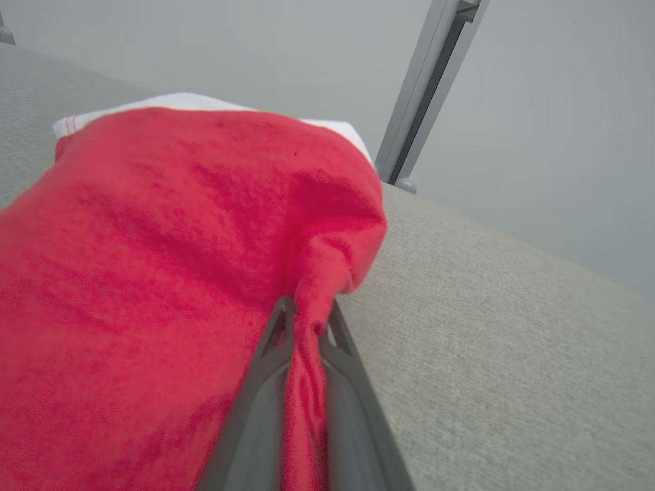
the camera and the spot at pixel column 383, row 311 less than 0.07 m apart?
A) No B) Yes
A
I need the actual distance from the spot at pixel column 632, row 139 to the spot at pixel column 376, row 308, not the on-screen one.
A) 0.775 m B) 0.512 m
B
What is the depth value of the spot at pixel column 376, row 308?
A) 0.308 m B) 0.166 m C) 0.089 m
B
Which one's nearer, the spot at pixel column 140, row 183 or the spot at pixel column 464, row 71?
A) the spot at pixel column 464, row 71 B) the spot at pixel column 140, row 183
B
